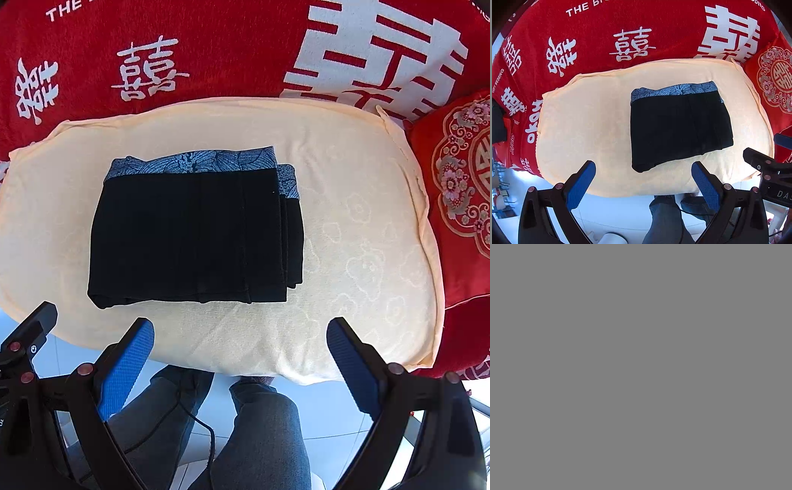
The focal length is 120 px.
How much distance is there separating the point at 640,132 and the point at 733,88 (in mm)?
399

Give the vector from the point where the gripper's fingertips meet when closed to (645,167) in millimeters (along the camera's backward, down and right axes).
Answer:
(-138, 65, 10)

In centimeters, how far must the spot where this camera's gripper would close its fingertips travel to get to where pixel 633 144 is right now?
14.8

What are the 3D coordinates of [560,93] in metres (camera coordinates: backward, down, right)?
(-0.456, -0.164, -0.405)

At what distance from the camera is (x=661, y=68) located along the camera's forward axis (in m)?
0.40

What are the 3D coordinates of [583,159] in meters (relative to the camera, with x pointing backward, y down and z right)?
(-0.355, 0.115, -0.203)

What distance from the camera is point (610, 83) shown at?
0.43m

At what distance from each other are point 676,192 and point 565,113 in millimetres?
522

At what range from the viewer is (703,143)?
0.25m

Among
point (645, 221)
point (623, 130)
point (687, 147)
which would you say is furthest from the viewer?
point (645, 221)

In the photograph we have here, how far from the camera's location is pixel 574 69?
1.387 ft

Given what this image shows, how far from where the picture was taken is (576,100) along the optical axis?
0.43m

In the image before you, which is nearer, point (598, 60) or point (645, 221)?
point (598, 60)

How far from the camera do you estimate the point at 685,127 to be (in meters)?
0.27

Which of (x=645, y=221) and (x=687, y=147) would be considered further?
(x=645, y=221)

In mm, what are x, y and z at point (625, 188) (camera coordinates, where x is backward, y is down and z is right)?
(-320, 193, -52)

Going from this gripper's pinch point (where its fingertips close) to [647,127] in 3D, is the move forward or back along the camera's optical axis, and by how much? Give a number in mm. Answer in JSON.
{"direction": "forward", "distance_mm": 144}

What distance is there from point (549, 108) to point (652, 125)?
0.54 m

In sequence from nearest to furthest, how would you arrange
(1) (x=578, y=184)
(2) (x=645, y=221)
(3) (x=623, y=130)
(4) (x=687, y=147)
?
(1) (x=578, y=184) < (4) (x=687, y=147) < (3) (x=623, y=130) < (2) (x=645, y=221)

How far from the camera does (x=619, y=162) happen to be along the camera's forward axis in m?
0.34

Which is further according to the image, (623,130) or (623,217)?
(623,217)

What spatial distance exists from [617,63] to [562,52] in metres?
0.26

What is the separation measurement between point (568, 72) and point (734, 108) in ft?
2.35

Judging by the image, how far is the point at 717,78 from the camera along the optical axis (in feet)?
1.15

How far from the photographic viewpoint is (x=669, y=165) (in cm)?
30.7

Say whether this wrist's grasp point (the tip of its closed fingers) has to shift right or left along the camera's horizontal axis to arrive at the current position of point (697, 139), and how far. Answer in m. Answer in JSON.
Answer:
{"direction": "right", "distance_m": 0.134}

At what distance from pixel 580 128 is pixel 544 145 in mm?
243
